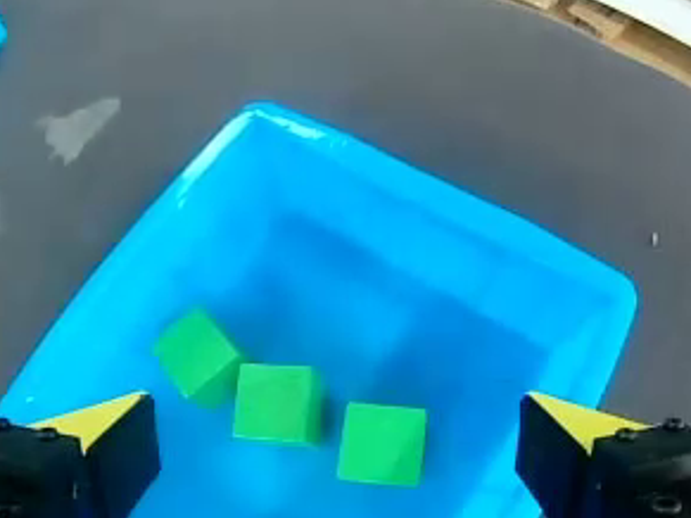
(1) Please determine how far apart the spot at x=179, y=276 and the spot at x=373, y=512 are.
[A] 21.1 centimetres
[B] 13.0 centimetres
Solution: [B] 13.0 centimetres
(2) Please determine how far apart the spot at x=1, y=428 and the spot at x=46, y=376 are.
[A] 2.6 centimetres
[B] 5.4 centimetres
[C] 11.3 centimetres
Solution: [C] 11.3 centimetres
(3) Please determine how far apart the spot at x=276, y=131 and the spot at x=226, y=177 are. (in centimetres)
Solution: 2.8 centimetres
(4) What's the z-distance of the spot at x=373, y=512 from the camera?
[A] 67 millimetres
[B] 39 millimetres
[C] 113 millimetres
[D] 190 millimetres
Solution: [D] 190 millimetres
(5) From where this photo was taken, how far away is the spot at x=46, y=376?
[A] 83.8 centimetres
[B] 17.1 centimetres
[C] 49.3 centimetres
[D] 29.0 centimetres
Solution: [B] 17.1 centimetres
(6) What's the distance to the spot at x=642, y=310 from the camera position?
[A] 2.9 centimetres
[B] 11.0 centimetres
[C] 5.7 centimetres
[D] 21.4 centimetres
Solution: [D] 21.4 centimetres
